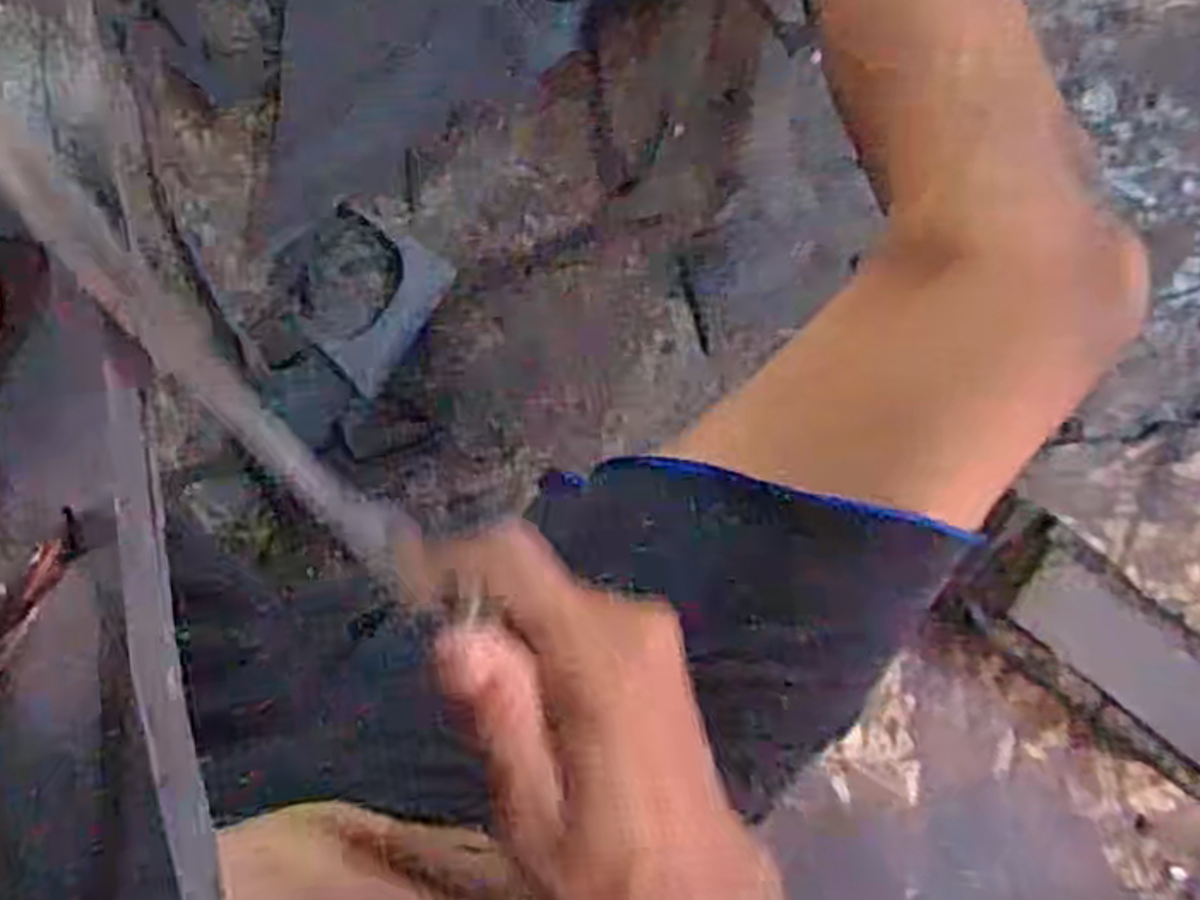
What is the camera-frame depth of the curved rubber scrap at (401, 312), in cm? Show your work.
Opposite edges: (417, 237), (343, 378)
Actual size parallel to the image plane ≈ 9.7 cm
Apparent size = √((417 - 343)² + (378 - 237)²) = 159 px
Focal length ≈ 1120 px
Depth = focal length · actual size / apparent size = 1120 · 9.7 / 159 = 68.3 cm
